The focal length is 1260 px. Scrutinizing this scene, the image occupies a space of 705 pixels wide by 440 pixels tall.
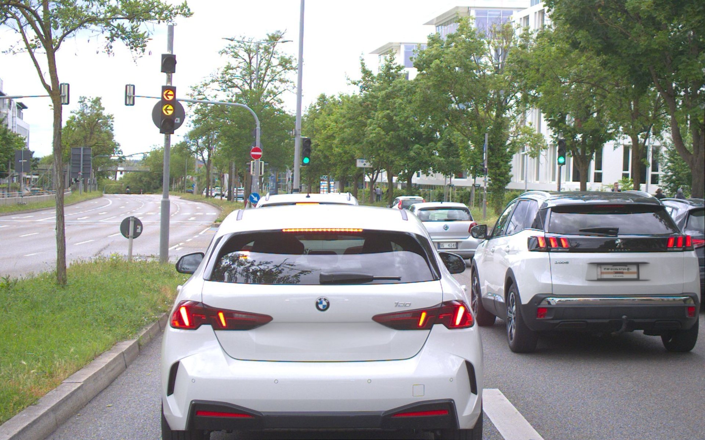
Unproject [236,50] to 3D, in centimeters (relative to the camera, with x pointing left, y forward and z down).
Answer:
(708, 7832, -1022)

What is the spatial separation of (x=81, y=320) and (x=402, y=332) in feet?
22.3

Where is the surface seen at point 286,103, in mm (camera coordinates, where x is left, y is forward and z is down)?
(3351, 66500, -5892)

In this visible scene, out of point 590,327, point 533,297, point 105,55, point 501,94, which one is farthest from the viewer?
point 501,94

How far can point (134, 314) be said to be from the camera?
44.0ft

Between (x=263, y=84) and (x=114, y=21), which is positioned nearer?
(x=114, y=21)

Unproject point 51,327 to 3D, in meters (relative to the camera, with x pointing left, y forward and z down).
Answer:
(2.94, 12.38, 1.10)

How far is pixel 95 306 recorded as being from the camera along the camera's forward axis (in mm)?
14145

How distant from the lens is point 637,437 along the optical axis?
8161 millimetres

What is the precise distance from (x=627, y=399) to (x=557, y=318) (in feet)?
5.27

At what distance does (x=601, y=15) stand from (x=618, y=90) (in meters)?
7.20

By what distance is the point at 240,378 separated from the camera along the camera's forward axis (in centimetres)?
649

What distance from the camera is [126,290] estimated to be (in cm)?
1563

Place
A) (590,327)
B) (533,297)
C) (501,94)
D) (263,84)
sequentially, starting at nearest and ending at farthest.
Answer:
(590,327), (533,297), (501,94), (263,84)

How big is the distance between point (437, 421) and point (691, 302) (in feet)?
17.0

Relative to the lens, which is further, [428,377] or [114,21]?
[114,21]

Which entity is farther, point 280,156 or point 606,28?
point 280,156

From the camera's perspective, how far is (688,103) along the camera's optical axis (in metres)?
33.4

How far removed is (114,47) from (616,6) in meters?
19.5

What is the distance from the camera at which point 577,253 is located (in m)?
11.1

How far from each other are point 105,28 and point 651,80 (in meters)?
20.9

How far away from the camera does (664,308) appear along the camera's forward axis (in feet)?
35.8

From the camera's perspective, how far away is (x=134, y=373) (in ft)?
35.8
